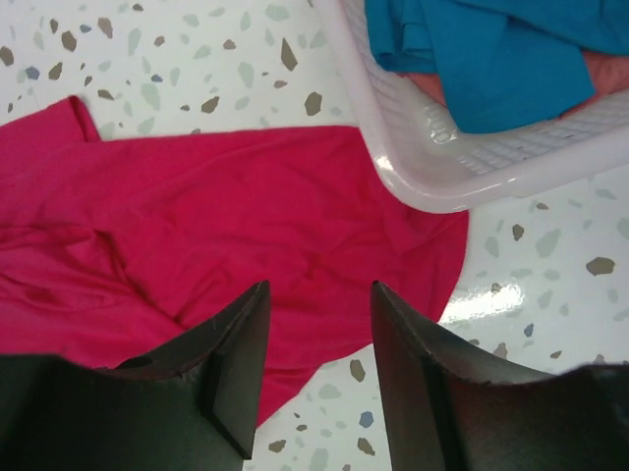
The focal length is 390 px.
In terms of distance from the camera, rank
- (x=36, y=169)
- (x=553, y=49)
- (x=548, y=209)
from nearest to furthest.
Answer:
(x=553, y=49), (x=548, y=209), (x=36, y=169)

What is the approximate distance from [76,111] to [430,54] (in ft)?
1.039

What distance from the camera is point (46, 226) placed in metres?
0.368

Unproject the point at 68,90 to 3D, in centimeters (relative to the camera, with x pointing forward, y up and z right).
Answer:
(35.8, 14.1, -23.8)

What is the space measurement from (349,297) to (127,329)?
0.207 m

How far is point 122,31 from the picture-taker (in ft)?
1.118

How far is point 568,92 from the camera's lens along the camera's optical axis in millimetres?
237

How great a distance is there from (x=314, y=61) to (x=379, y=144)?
14.5cm

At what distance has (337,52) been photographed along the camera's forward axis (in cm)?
21.0

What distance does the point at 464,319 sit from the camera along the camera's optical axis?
314 millimetres

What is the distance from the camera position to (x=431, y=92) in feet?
0.852

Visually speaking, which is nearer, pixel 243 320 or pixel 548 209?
pixel 243 320

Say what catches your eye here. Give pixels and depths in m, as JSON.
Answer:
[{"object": "white slatted plastic basket", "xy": [423, 167], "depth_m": 0.232}]

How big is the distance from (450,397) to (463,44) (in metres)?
0.237

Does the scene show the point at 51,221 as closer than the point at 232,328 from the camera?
No

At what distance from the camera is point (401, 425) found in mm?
91

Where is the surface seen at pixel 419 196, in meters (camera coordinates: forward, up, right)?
(0.207, 0.024, 0.052)

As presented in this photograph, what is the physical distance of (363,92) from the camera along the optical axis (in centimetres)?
20.9
